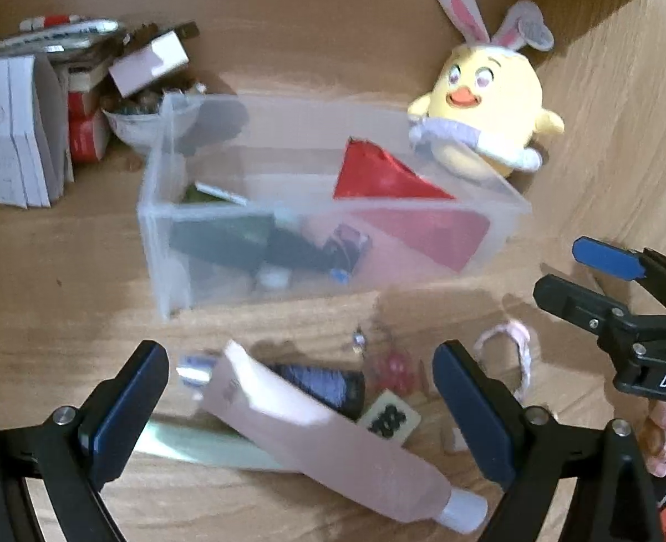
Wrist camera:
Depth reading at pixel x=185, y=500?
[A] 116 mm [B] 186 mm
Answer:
A
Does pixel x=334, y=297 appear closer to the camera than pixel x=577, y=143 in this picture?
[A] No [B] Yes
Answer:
B
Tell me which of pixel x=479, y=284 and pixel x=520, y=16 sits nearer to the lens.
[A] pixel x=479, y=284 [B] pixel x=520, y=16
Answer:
A
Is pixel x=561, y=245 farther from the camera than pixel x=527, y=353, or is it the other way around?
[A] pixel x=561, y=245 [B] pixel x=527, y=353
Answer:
A
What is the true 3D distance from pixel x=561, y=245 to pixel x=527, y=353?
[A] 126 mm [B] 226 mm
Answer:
B
